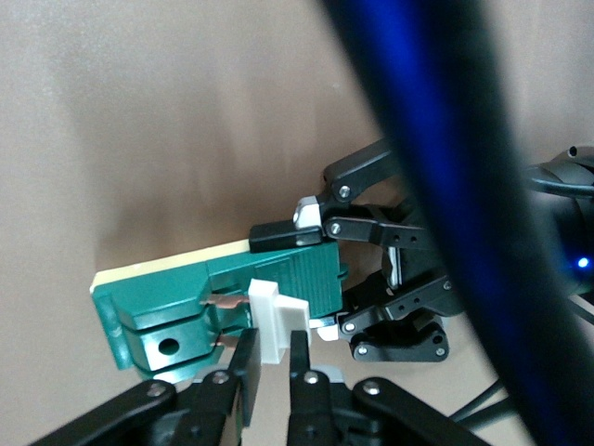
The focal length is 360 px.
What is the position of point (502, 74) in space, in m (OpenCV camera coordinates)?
(0.127, -0.093, 0.222)

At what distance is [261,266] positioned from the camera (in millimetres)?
174

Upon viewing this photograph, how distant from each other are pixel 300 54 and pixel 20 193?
0.475ft

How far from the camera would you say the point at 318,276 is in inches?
7.40

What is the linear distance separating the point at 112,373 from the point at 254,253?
107 mm

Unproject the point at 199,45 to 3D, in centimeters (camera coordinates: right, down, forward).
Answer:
(-4.6, -8.2, 16.4)

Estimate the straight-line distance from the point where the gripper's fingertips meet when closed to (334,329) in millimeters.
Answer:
52

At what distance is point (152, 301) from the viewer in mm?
151

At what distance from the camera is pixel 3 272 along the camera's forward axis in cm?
16.5

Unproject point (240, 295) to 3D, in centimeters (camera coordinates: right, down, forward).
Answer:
(-2.8, 3.4, 17.2)

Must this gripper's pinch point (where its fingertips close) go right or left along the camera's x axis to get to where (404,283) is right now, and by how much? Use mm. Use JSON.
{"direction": "right", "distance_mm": 68}

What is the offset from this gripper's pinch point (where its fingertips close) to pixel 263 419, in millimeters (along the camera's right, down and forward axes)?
(-14, 72, 78)

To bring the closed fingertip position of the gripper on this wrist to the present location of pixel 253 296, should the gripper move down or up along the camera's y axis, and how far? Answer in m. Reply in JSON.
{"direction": "up", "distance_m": 0.028}

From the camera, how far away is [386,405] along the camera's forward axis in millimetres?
102

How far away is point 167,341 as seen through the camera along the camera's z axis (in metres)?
0.16

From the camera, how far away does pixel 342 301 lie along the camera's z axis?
201 millimetres

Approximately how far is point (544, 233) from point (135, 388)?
0.631 ft

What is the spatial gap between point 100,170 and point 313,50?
0.12 meters

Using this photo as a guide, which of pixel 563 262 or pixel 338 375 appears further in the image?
pixel 563 262

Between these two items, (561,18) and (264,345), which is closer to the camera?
(264,345)

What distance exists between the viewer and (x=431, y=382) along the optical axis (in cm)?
28.6

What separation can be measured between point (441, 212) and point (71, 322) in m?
0.20

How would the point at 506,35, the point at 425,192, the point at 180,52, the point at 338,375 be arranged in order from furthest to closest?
1. the point at 506,35
2. the point at 425,192
3. the point at 180,52
4. the point at 338,375

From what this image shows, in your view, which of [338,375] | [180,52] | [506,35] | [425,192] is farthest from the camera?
[506,35]

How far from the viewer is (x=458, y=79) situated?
17.5 cm

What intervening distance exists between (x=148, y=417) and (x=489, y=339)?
18.7cm
